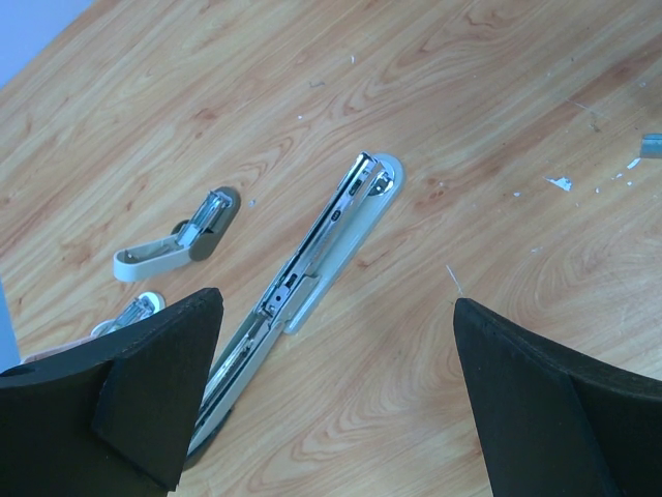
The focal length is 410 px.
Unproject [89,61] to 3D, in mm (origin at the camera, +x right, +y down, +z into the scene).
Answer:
(-278, -213, 447)

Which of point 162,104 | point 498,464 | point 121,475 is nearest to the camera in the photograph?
point 121,475

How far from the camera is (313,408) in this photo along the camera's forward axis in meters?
0.290

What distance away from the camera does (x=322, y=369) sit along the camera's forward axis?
29.4 centimetres

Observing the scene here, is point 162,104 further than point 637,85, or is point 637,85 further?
point 162,104

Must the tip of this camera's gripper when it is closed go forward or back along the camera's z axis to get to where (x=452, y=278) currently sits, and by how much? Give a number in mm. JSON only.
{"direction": "forward", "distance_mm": 127}

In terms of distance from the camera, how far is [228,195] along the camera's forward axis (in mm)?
340

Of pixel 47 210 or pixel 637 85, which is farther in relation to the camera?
pixel 47 210

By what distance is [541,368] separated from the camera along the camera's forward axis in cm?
8.4

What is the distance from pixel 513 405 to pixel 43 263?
46.5cm

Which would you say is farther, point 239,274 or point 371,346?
point 239,274

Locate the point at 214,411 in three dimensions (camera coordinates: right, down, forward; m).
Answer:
(-0.090, 0.116, 0.294)

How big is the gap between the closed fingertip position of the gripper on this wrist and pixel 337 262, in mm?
150

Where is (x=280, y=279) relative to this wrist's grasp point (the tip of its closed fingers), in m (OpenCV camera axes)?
(-0.040, 0.001, 0.140)

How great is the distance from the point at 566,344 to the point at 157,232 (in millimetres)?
337

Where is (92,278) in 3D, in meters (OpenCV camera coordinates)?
(-0.235, 0.025, 0.384)

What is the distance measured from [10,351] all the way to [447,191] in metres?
0.447

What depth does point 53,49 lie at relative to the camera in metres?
0.472

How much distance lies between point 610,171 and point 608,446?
0.817 feet

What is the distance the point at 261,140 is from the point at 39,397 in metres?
0.314

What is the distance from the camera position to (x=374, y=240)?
0.300 m

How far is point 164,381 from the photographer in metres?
0.104

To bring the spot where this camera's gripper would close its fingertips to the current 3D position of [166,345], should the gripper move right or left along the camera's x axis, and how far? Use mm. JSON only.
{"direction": "left", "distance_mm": 44}

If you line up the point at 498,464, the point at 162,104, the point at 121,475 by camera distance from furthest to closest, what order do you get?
the point at 162,104 > the point at 498,464 > the point at 121,475

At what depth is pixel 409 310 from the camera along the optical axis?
28.2cm

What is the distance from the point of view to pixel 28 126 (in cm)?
46.0

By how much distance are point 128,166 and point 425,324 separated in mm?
322
